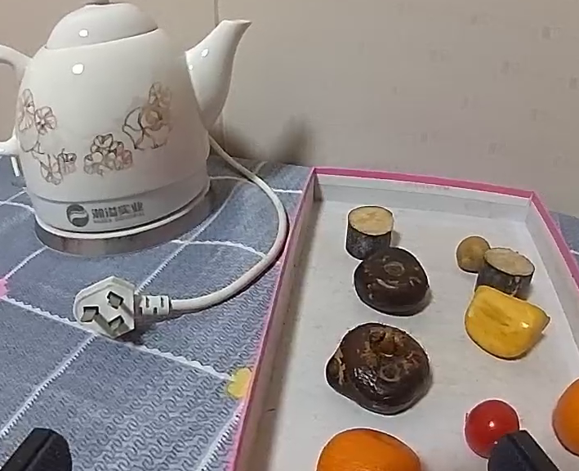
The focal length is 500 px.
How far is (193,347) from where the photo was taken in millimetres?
269

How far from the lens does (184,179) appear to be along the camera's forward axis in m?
0.366

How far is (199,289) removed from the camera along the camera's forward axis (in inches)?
12.32

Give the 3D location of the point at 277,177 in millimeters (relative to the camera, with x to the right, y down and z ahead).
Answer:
(-11, -53, 459)

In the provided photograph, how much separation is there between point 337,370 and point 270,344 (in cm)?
3.7

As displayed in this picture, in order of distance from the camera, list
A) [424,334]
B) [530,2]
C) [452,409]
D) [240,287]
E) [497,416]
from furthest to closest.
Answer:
[530,2] → [240,287] → [424,334] → [452,409] → [497,416]

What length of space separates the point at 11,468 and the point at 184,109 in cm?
29.8

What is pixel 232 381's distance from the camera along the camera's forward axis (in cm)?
25.0

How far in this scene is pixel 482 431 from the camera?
198mm

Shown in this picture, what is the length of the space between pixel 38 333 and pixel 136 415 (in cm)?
9.8

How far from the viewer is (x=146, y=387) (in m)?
0.244

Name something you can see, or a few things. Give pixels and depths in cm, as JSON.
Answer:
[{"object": "white flowered electric kettle", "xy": [112, 141], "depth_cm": 31.3}, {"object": "small red fruit", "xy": [492, 424], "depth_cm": 19.7}, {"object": "pink-rimmed white tray", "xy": [275, 304], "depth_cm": 26.6}]

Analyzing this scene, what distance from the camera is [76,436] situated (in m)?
0.215

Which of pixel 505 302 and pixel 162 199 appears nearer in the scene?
pixel 505 302

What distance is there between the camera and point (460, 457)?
0.208 meters

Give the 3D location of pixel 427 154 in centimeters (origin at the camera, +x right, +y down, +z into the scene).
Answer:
(12.7, -7.7, 45.0)

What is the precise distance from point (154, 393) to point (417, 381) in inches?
5.18

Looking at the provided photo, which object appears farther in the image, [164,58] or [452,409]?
[164,58]
